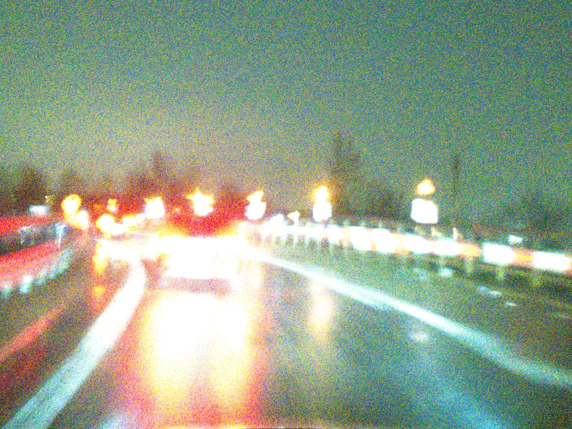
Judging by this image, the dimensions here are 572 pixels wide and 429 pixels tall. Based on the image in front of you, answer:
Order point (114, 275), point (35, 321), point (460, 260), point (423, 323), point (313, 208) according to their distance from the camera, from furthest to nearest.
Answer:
1. point (114, 275)
2. point (313, 208)
3. point (460, 260)
4. point (423, 323)
5. point (35, 321)

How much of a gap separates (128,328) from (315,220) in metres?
16.7

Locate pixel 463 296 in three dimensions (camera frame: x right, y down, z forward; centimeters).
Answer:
(369, 164, 1209)

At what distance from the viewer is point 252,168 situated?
105 feet

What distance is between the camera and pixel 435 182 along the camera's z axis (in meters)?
16.9

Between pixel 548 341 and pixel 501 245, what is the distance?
5526 millimetres

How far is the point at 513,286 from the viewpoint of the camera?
12057 millimetres

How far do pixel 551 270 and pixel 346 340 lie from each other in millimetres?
5287

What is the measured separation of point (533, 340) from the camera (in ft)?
25.6

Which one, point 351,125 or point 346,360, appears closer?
point 346,360

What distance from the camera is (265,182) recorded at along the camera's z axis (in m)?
31.9

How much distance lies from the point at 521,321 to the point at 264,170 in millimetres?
23503

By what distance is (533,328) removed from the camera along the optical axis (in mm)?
8762

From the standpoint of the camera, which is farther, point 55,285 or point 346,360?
point 55,285

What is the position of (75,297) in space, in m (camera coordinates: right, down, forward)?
(-3.88, 1.47, 10.62)

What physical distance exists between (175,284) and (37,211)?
57.6m

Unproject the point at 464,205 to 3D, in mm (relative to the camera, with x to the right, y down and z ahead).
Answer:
(5144, -245, 16711)

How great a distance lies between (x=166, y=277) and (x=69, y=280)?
3772 millimetres

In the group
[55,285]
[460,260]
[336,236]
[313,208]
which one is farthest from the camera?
[313,208]

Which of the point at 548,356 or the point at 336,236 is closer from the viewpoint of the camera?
the point at 548,356

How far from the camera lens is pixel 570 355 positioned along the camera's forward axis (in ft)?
23.3

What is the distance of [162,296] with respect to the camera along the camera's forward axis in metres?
10.8

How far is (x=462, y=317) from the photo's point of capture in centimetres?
955
